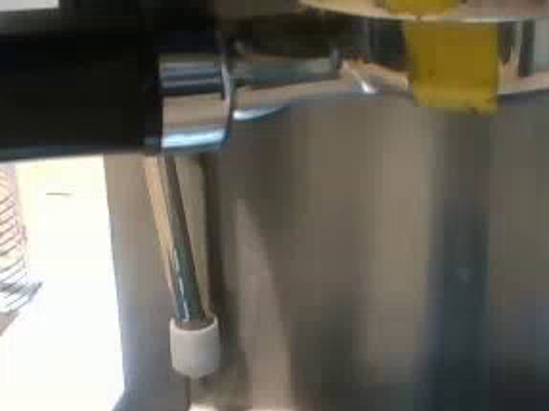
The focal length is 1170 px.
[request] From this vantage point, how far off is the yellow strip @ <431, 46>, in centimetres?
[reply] 20.2 centimetres
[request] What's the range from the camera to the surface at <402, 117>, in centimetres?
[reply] 28.0 centimetres
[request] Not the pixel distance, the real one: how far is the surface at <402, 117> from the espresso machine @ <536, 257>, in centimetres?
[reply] 5.0 centimetres
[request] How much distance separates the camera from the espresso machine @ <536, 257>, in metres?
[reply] 0.289 metres
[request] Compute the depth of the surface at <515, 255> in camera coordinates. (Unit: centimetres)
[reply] 29.0 centimetres
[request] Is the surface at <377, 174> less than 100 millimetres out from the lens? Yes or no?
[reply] No
